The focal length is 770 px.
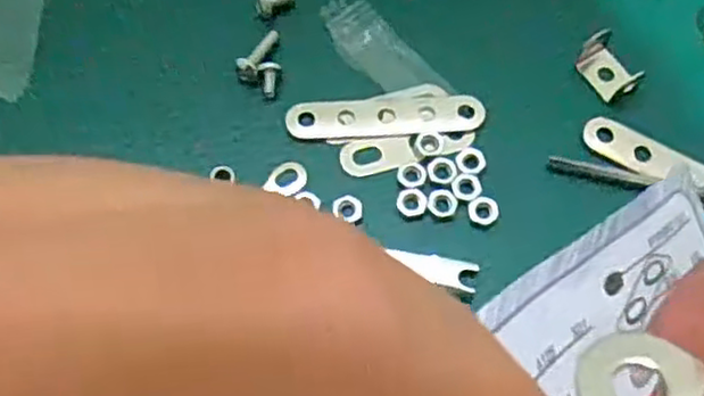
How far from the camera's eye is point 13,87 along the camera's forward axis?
0.195 metres

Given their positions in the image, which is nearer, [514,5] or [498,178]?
[498,178]

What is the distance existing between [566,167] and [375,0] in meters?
0.067

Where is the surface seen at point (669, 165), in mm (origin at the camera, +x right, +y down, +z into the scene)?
(78, -8, 191)

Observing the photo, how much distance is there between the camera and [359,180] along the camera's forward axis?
18.9cm

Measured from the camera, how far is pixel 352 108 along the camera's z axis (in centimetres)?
19.5

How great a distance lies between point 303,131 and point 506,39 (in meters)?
0.060

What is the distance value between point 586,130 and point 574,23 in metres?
0.033

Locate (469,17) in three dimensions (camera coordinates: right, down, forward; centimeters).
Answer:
(3.2, -4.8, 20.8)

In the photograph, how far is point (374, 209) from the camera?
0.185 m

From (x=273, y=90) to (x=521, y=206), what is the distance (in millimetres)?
68

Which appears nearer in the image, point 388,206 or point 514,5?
point 388,206

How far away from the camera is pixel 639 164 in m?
0.191

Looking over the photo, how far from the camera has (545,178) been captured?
0.188m

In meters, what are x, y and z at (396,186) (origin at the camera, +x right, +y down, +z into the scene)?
(0.011, -0.003, 0.188)

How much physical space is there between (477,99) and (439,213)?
33 millimetres

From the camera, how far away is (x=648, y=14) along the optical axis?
20.8 cm

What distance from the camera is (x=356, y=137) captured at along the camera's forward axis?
0.193 m

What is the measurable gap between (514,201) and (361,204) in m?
0.037

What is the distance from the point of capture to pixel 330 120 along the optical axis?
194 mm
